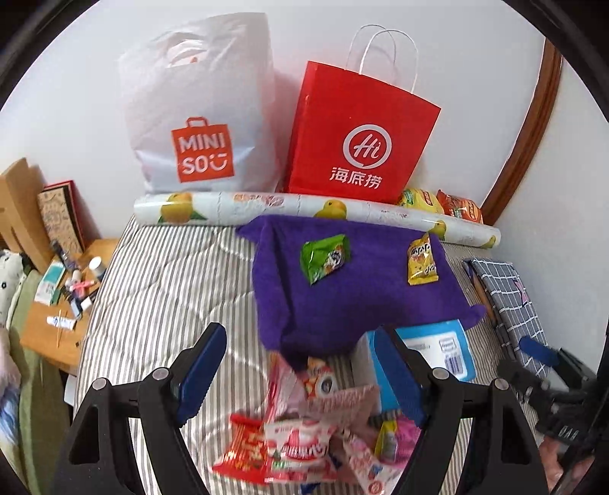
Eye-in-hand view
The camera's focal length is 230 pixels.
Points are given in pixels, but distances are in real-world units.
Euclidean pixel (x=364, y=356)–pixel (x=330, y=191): 29.4 cm.
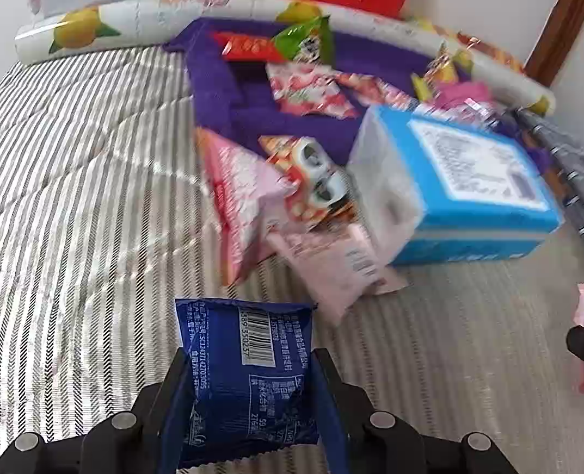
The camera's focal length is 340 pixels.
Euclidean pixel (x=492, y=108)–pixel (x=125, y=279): 34.8 cm.
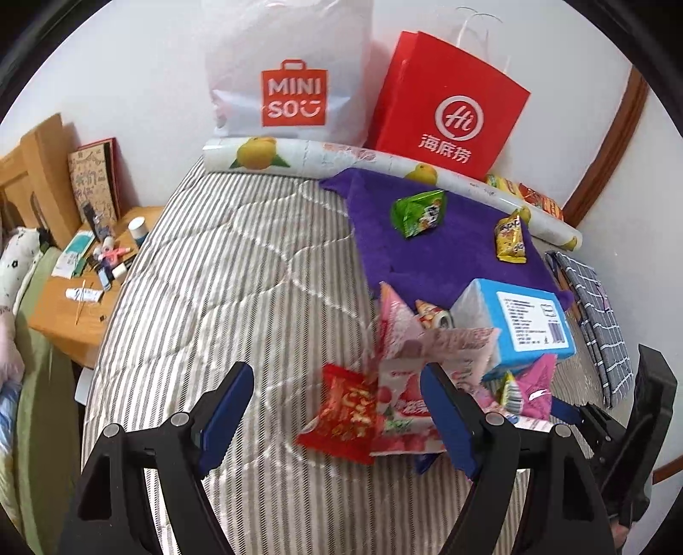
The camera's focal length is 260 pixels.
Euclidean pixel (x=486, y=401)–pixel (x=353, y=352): 12.0 cm.
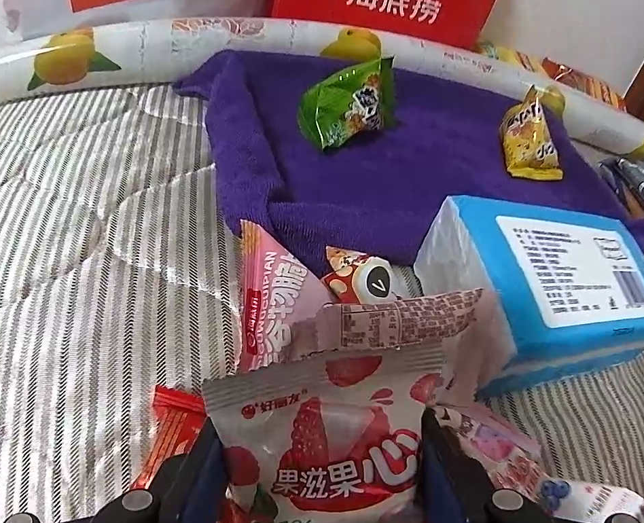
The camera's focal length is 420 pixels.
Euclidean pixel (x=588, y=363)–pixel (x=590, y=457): 5.6 cm.
